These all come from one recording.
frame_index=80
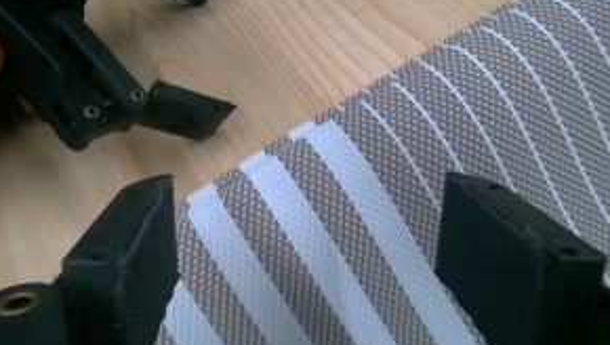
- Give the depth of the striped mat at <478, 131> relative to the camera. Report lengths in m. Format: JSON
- {"estimate_m": 0.171}
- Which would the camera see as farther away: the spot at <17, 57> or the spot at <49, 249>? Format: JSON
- {"estimate": "spot at <49, 249>"}
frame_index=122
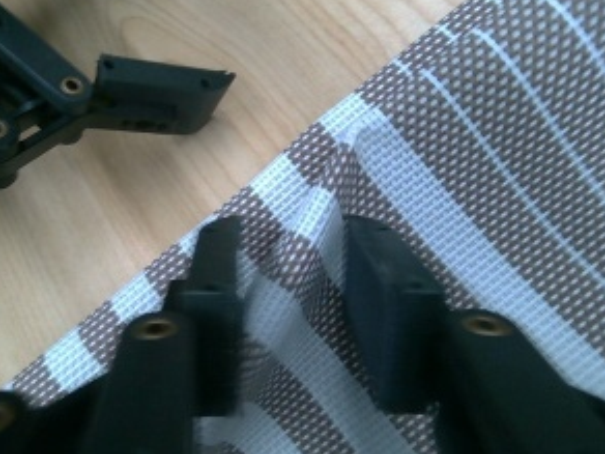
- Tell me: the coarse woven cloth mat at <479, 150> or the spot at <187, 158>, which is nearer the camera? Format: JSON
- {"estimate": "coarse woven cloth mat at <479, 150>"}
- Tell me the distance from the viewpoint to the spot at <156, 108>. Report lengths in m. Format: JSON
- {"estimate_m": 0.128}
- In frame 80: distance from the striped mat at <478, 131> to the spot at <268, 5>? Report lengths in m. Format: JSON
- {"estimate_m": 0.150}
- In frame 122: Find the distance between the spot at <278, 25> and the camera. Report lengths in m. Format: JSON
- {"estimate_m": 0.157}
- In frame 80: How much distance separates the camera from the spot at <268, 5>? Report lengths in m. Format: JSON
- {"estimate_m": 0.264}
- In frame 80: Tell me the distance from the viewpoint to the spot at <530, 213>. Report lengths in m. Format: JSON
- {"estimate_m": 0.084}
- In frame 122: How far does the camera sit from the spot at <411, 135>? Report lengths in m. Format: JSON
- {"estimate_m": 0.105}
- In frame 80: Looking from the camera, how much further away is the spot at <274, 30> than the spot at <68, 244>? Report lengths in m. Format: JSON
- {"estimate_m": 0.051}
